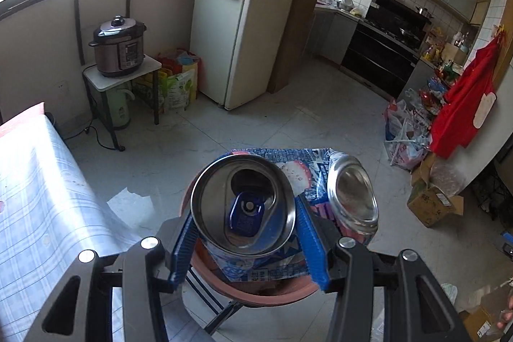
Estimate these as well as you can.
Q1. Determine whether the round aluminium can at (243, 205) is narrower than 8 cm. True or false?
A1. True

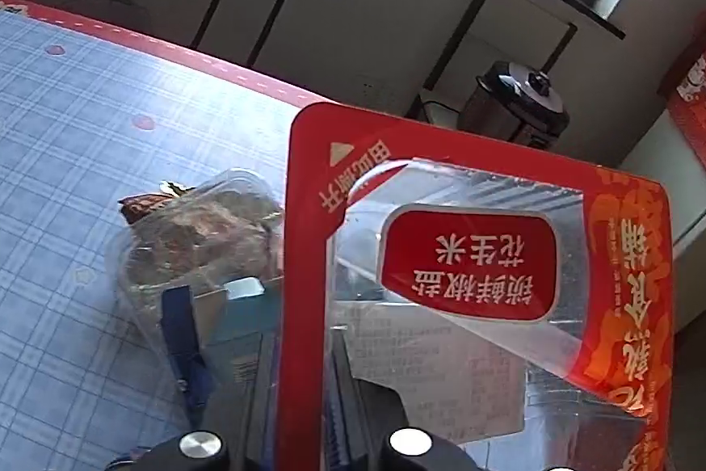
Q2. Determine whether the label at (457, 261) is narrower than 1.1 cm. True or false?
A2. False

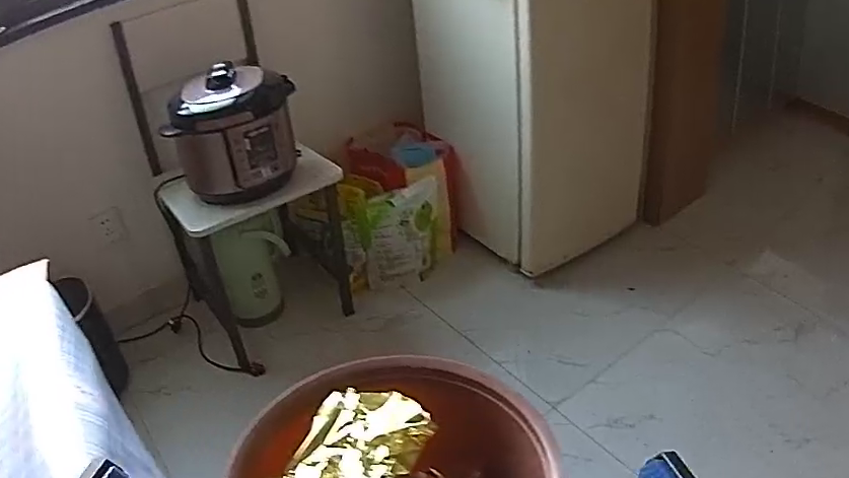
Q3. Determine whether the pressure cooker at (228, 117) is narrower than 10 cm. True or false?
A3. False

